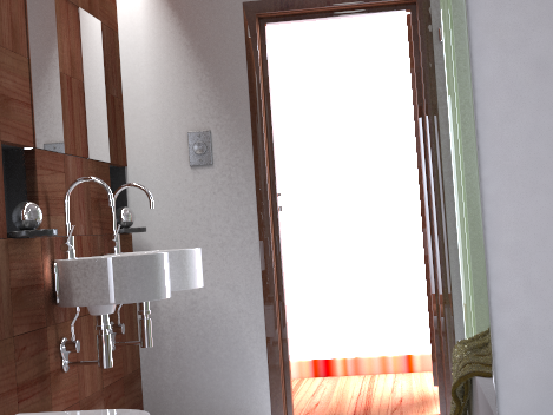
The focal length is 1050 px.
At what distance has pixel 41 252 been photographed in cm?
241

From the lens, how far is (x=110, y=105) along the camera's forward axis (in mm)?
2396

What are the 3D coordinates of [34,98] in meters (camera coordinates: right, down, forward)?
(-0.56, -0.25, 2.42)

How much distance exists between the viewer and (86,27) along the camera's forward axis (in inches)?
94.7

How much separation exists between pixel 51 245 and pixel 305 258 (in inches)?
23.2

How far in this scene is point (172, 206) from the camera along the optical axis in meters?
2.38

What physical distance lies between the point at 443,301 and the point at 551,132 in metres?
0.44

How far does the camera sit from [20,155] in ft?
7.94

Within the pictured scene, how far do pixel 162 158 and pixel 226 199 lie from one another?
0.18m

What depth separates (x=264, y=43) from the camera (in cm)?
236

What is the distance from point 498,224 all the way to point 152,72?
849 mm

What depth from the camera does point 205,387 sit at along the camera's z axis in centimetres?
236

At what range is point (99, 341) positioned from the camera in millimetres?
2392

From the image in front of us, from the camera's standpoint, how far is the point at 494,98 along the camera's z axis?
7.60 feet

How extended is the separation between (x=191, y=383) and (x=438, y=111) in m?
0.82

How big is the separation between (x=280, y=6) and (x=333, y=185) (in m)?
0.42

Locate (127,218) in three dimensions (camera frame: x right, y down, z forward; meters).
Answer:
(-0.34, 0.03, 2.39)

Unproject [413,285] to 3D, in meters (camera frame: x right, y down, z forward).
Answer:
(0.30, 0.17, 2.31)
